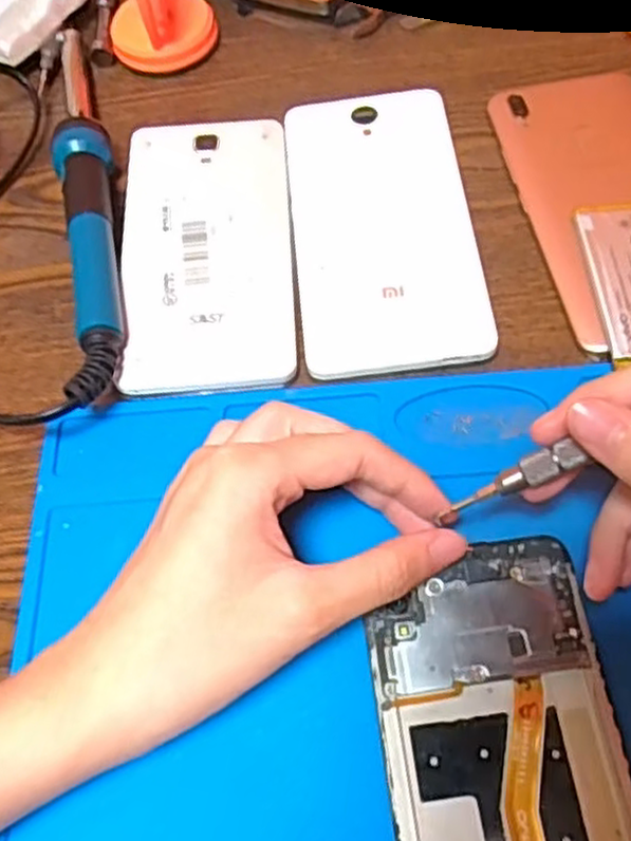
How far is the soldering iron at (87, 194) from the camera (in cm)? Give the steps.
Edge pixels: (75, 29), (97, 400)
Real span across the line of sight ≈ 16.5 cm
Span in pixels = √((97 − 75)² + (400 − 29)²) = 372 px
Focal length ≈ 780 px
Depth = focal length × real span ÷ span in pixels = 780 × 16.5 ÷ 372 = 34.6 cm
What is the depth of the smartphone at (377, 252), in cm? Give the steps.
Edge pixels: (366, 96), (405, 372)
Real span across the line of sight ≈ 12.1 cm
Span in pixels = √((405 − 366)² + (372 − 96)²) = 279 px
Depth = focal length × real span ÷ span in pixels = 780 × 12.1 ÷ 279 = 33.8 cm
